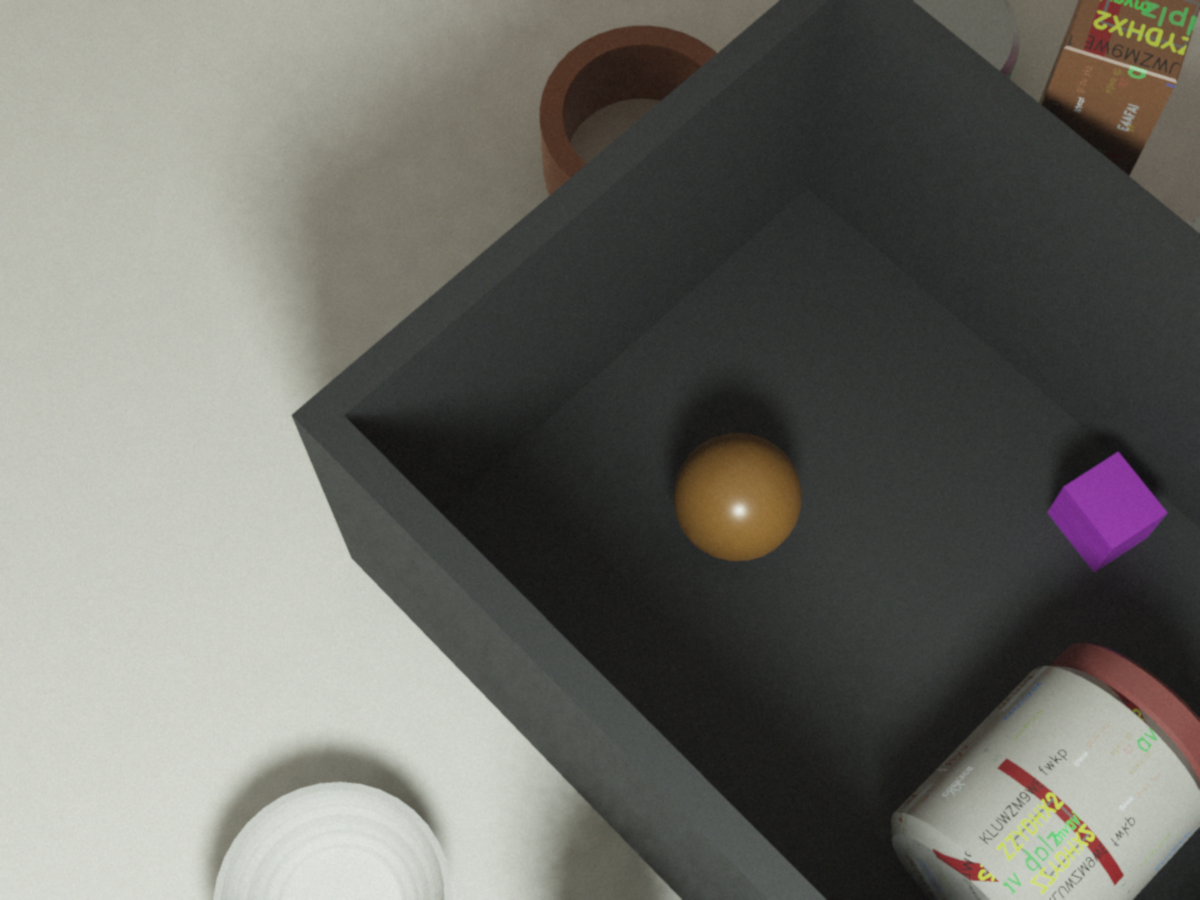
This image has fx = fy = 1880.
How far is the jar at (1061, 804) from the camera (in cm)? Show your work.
True size ~ 8.7 cm
Edges: (979, 725), (1144, 885)
Size in pixels = sqrt((1144 - 979)**2 + (885 - 725)**2) = 230 px
Distance from the camera = focal length * true size / size in pixels = 1880 * 8.7 / 230 = 71.1 cm
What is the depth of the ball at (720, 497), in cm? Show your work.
True size ~ 5.6 cm
Edges: (673, 497), (801, 497)
Size in pixels = 801 - 673 = 128 px
Distance from the camera = focal length * true size / size in pixels = 1880 * 5.6 / 128 = 82.2 cm
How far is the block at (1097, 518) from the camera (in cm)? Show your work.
True size ~ 4.2 cm
Edges: (1069, 540), (1142, 483)
Size in pixels = sqrt((1142 - 1069)**2 + (540 - 483)**2) = 93 px
Distance from the camera = focal length * true size / size in pixels = 1880 * 4.2 / 93 = 84.9 cm
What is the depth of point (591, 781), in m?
0.759
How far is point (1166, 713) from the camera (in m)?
0.735
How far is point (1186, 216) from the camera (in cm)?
91.6
